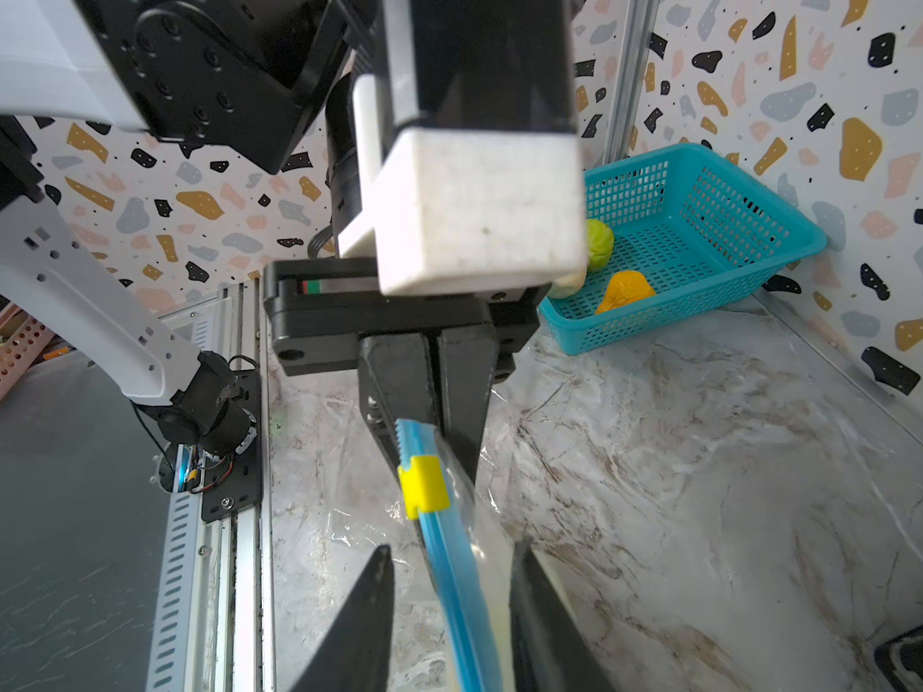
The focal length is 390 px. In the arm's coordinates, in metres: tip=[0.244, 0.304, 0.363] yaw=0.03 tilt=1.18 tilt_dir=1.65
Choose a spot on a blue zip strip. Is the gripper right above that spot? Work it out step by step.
Blue zip strip: at (446, 575)
Going straight down, the gripper lands at: (495, 665)
Error right in the image ≈ -0.003 m
Error up in the image ≈ -0.001 m
Image right, in the arm's axes = (cos(yaw), sin(yaw)) = (cos(0.03), sin(0.03)) = (1.000, 0.030)
Image up, in the arm's axes = (-sin(yaw), cos(yaw)) = (-0.030, 1.000)
Move = error right * image right + error up * image up = -0.003 * (1.000, 0.030) + (-0.001) * (-0.030, 1.000) = (-0.003, -0.001) m
Target = tip + move = (0.244, 0.304) + (-0.003, -0.001) = (0.241, 0.303) m
Distance to move = sqrt((-0.003)^2 + (-0.001)^2) = 0.003 m
Lined up (within 0.02 m)? 0.003 < 0.02, so yes
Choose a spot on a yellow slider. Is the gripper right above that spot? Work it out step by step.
Yellow slider: at (423, 485)
Going straight down, the gripper lands at: (495, 665)
Error right in the image ≈ -0.008 m
Error up in the image ≈ 0.019 m
Image right, in the arm's axes = (cos(yaw), sin(yaw)) = (cos(0.03), sin(0.03)) = (1.000, 0.030)
Image up, in the arm's axes = (-sin(yaw), cos(yaw)) = (-0.030, 1.000)
Move = error right * image right + error up * image up = -0.008 * (1.000, 0.030) + 0.019 * (-0.030, 1.000) = (-0.009, 0.019) m
Target = tip + move = (0.244, 0.304) + (-0.009, 0.019) = (0.235, 0.323) m
Distance to move = sqrt((-0.009)^2 + 0.019^2) = 0.021 m
Lined up (within 0.02 m)? 0.021 >= 0.02, so no
